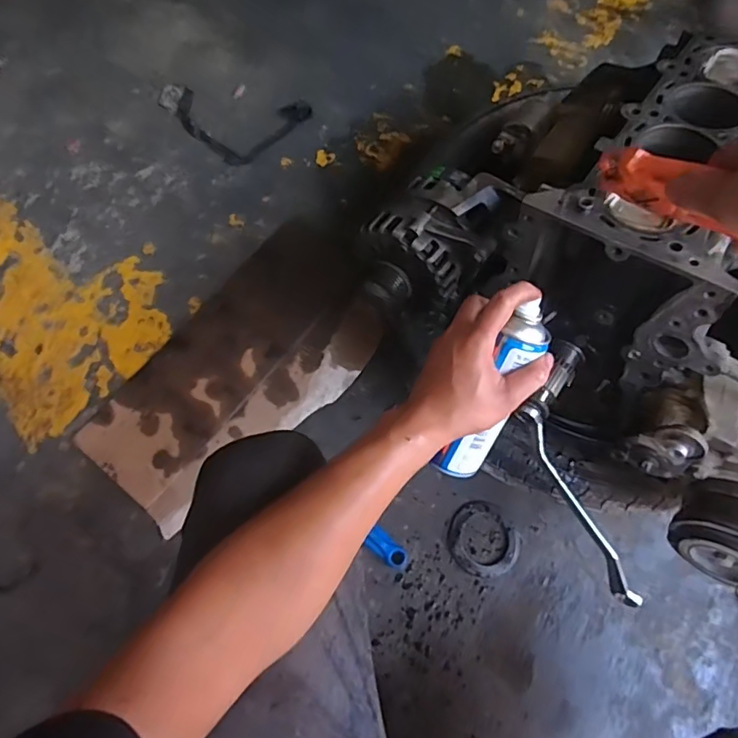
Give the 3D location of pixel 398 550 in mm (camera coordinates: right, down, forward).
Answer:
(40, 247, 738)

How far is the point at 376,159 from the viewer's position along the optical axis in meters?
0.971

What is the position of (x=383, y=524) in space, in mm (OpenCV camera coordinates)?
(20, 220, 769)

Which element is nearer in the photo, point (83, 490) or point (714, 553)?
point (714, 553)

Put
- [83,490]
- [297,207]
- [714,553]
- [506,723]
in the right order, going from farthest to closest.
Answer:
[297,207]
[83,490]
[506,723]
[714,553]

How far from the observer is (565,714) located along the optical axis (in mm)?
694

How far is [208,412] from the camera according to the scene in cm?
81.2

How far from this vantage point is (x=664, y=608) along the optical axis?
2.384 ft

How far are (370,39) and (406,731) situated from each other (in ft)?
3.943

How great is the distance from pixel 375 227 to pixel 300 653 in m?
0.404

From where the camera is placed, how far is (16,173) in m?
0.960

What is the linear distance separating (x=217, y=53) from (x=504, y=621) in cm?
111.4

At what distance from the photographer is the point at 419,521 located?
0.769m

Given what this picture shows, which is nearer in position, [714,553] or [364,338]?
[714,553]

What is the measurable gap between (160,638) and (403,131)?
904mm

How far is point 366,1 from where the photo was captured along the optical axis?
1113 millimetres

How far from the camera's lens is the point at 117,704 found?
29.0cm

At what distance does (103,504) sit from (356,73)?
2.994ft

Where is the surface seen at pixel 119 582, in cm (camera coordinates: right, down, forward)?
(-33.4, 28.6, 72.5)

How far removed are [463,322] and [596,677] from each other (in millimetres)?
548

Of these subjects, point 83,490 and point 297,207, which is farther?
point 297,207

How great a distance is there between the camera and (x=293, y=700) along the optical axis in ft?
1.330

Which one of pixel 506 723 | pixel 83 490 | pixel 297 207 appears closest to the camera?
pixel 506 723
